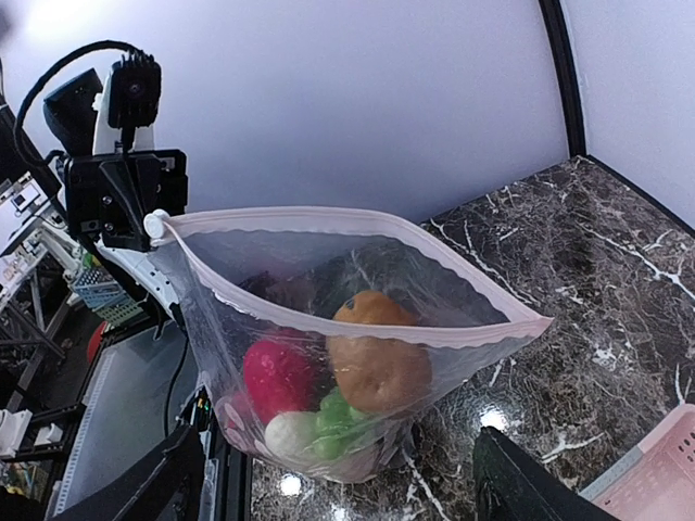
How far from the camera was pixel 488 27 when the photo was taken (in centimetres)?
53.0

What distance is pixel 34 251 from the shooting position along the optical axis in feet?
9.146

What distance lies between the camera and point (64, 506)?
1.563 feet

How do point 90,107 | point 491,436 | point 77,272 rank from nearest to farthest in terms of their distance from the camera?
point 491,436, point 90,107, point 77,272

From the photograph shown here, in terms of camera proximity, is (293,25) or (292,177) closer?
(293,25)

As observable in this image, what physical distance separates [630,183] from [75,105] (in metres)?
0.792

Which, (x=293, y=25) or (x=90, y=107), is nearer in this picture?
(x=90, y=107)

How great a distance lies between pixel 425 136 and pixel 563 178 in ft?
0.896

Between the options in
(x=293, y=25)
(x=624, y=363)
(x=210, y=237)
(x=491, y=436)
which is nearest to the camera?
(x=491, y=436)

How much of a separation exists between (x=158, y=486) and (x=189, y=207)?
659mm

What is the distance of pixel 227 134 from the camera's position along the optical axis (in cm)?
59.1

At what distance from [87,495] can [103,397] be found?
0.818ft

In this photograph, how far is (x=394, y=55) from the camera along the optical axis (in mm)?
549

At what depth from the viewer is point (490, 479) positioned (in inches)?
3.17

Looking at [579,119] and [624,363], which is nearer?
[624,363]

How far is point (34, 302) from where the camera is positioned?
2771 mm

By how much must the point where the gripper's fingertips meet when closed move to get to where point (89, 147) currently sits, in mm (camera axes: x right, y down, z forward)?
(-223, -155, 179)

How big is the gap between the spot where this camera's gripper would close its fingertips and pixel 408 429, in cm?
33.9

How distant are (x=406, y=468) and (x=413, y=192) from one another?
480mm

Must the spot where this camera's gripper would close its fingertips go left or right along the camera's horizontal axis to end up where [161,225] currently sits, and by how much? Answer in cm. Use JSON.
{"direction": "left", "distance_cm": 9.7}

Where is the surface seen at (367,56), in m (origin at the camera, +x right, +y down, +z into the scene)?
(0.049, -0.335, 0.547)

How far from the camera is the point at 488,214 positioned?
2.015 ft

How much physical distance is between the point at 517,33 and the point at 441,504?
73.3 centimetres

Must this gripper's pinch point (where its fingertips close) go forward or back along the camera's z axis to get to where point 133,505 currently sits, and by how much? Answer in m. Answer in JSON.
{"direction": "back", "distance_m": 0.038}

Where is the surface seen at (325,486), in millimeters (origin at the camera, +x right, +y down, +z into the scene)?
(-14, 261, 378)

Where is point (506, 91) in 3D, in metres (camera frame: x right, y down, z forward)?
(0.313, -0.314, 0.592)

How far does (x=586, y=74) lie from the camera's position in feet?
1.704
